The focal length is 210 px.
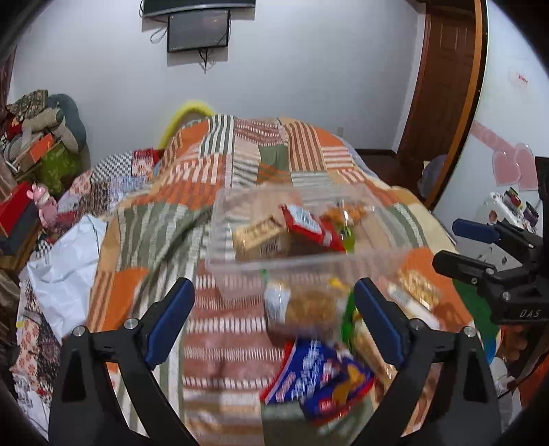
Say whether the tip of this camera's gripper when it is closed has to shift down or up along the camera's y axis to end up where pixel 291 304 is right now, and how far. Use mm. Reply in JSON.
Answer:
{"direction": "down", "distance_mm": 39}

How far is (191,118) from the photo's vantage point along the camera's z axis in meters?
1.287

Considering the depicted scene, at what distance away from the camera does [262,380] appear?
173mm

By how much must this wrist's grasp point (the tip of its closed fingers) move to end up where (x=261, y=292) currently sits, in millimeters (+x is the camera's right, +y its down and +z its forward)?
(-16, 53, 121)

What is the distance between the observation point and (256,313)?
0.787ft

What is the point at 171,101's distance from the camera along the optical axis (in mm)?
1166

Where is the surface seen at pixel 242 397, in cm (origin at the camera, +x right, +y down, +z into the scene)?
(-3.2, 17.6, 15.4)

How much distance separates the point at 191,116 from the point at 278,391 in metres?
1.564

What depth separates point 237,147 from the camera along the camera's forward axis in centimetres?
58.8

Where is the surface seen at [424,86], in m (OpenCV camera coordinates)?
(1.514, -1.368, 1.385)

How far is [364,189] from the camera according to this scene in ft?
1.133

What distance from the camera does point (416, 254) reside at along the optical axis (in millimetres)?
319

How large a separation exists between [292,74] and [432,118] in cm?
142.4

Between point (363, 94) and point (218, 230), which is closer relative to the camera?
point (218, 230)

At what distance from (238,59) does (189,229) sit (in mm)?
1385

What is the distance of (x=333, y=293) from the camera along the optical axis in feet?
0.575

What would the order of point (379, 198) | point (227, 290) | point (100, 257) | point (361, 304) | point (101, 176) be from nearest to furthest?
point (361, 304), point (227, 290), point (100, 257), point (379, 198), point (101, 176)

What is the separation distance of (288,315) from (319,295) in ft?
0.109

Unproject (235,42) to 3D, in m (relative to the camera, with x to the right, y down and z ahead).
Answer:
(-0.264, -1.208, 1.019)

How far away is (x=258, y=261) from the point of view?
27.3cm

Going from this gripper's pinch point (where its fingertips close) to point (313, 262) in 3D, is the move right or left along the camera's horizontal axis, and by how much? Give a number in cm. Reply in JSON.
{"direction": "right", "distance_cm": 4.1}

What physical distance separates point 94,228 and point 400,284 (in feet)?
2.524

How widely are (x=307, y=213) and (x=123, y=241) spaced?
13.11 inches

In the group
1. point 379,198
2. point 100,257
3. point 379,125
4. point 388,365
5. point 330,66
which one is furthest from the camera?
point 379,125

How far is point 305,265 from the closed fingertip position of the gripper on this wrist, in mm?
96

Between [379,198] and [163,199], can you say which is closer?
[163,199]
